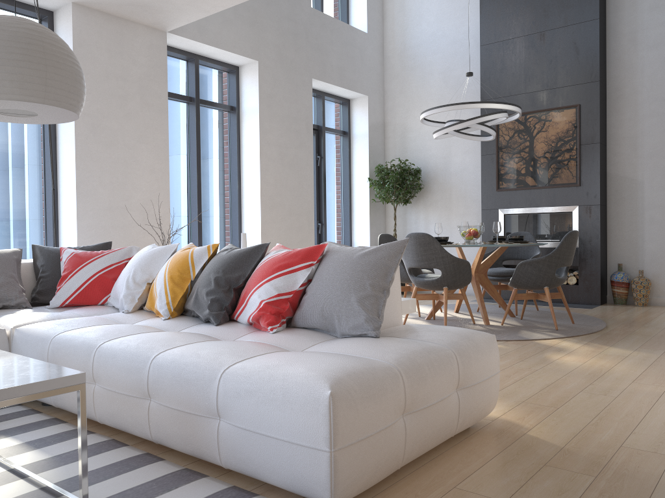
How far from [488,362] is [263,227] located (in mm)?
4809

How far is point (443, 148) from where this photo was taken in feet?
27.8

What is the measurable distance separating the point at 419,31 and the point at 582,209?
12.1ft

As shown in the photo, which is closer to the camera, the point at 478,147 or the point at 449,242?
the point at 449,242

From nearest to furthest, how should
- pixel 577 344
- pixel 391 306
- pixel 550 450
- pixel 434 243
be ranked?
pixel 550 450 < pixel 391 306 < pixel 577 344 < pixel 434 243

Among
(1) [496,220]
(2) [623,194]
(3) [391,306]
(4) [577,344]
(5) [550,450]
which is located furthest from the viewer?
(1) [496,220]

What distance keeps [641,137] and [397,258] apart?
18.5 ft

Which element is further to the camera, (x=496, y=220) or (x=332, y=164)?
(x=332, y=164)

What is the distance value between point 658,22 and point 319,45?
4.14 metres

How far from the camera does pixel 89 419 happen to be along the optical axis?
2.77 m

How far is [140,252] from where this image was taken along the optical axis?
3.58 m

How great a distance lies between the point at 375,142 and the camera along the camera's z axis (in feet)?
29.2

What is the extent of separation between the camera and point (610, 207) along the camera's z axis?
7.08 meters

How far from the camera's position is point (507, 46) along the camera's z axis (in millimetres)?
7508

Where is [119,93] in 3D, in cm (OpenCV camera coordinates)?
(-204, -150, 551)

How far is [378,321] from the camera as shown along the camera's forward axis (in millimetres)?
2428

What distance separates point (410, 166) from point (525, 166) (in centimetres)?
193

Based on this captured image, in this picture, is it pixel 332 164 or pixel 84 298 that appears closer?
pixel 84 298

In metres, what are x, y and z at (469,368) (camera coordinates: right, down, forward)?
(0.57, 0.50, 2.39)

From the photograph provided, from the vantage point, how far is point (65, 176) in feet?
17.4

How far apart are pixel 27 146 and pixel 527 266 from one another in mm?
4692

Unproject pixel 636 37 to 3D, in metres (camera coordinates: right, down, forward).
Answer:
(3.61, -2.52, 6.86)

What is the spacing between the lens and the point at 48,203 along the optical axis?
5.40 metres
